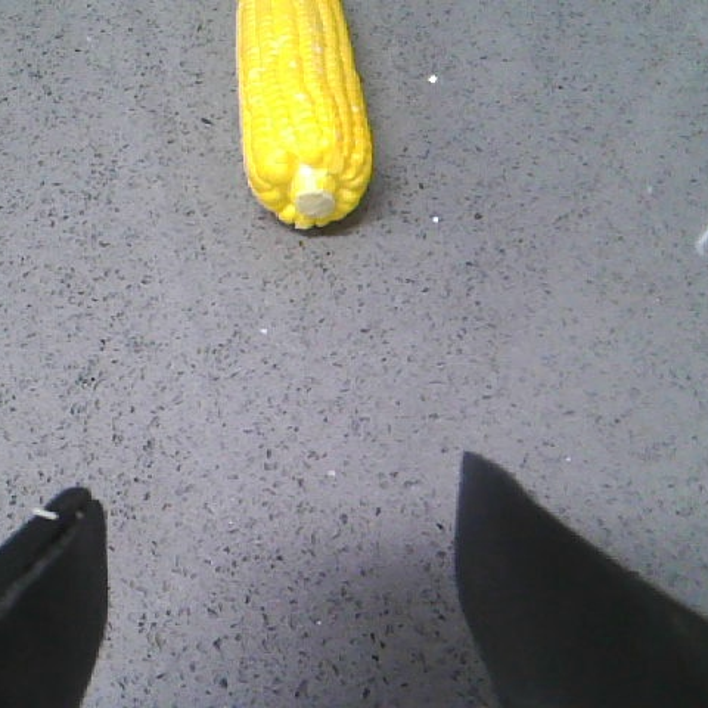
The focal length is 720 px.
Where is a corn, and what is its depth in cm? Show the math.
Position in the image: (303, 114)
Edges: (240, 116), (365, 109)
Apparent size = sqrt((365 - 240)^2 + (116 - 109)^2) = 125 px
Real size ≈ 4.8 cm
Distance = focal length * real size / apparent size = 720 * 4.8 / 125 = 27.6 cm
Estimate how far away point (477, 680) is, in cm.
21.5
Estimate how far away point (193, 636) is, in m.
0.222
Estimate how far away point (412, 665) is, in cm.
21.7
